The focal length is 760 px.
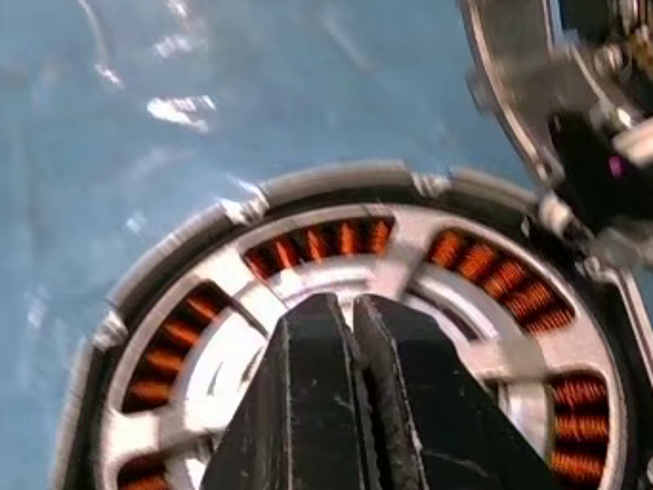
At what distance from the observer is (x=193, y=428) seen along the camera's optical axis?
119 mm

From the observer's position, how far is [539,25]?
11.9cm

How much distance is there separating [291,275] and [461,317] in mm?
31

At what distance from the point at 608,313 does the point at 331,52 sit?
4.96 inches

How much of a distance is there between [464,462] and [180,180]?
0.141 metres

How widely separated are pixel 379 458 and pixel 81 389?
0.229ft

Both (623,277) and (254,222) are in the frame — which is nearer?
(623,277)

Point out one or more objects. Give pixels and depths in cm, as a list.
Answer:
- motor housing [505,359]: 11.7 cm

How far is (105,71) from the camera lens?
0.231 meters

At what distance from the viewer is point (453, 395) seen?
7.3 cm

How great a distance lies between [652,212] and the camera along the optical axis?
11.1 centimetres

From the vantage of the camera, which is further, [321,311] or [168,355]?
[168,355]

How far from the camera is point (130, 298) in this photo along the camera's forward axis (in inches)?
5.26

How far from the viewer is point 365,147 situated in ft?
0.626

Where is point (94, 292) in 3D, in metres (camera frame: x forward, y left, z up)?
(0.177, 0.055, -0.012)

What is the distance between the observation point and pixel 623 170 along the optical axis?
4.43 inches

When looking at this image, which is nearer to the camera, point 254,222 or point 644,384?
point 644,384

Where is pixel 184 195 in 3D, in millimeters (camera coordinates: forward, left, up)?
(190, 36, 12)
